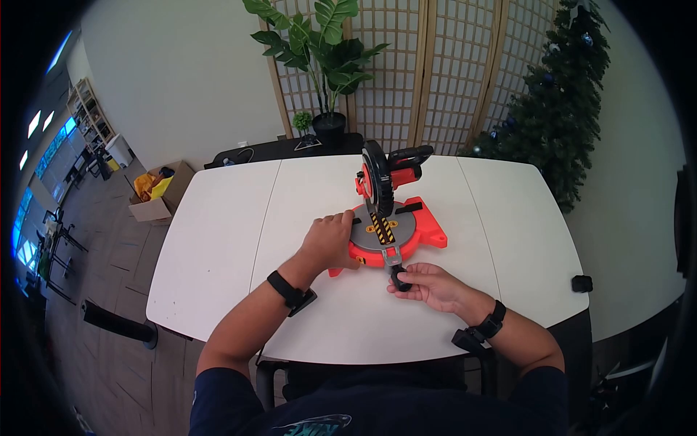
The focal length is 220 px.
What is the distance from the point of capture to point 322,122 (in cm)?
110.1

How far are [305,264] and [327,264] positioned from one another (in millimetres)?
47

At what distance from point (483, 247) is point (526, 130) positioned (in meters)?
0.64

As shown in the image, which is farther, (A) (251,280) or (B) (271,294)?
(A) (251,280)

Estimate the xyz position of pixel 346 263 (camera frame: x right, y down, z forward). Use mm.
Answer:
(-14, 78, 415)

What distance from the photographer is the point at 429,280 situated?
34.6 cm

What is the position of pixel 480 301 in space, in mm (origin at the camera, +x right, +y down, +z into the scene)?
(212, 133, 310)

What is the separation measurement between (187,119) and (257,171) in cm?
127.1

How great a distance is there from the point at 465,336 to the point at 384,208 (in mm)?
266

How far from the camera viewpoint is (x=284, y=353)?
0.39 meters

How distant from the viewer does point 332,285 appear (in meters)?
0.47

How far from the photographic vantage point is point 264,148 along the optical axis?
4.068ft

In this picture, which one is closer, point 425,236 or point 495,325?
point 495,325

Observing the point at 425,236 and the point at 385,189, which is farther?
the point at 425,236

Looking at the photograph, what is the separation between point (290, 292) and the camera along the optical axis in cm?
33.6

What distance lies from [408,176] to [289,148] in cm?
94.9

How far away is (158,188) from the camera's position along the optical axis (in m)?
1.23

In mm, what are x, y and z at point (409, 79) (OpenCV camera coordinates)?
(299, -758, 984)

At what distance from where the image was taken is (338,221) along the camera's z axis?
42.8cm

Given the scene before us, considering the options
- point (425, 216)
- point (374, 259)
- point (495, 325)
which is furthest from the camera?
point (425, 216)

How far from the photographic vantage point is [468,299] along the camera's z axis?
31.8cm

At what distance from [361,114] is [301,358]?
121.5 cm

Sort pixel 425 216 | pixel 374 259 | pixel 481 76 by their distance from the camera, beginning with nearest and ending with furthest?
pixel 374 259, pixel 425 216, pixel 481 76
